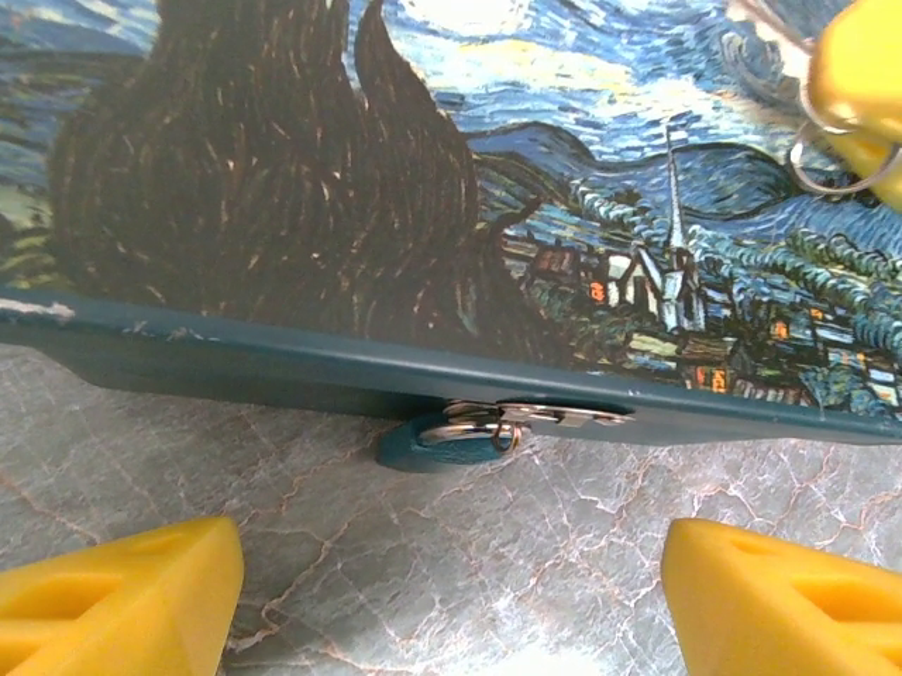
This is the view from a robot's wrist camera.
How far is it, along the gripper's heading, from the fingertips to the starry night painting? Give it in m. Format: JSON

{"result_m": 0.010}

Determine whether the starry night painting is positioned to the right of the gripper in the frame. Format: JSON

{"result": true}

